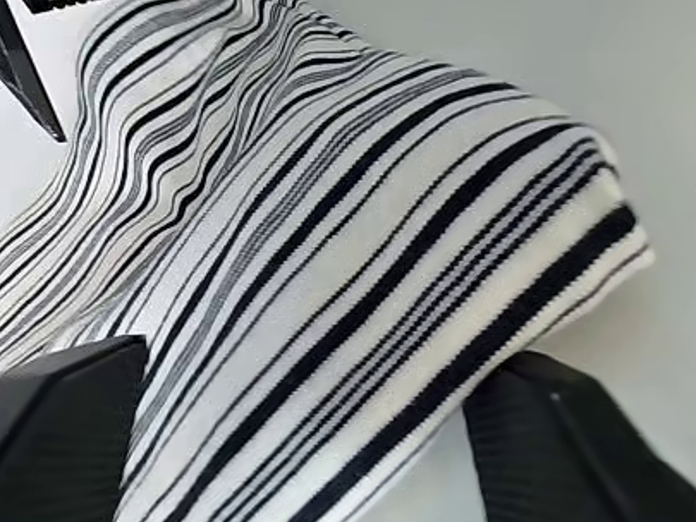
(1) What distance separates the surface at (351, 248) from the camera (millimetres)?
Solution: 114 mm
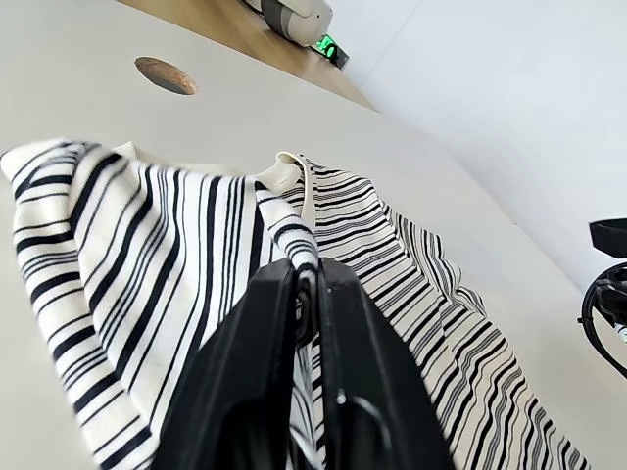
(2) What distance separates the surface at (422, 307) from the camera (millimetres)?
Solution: 237 mm
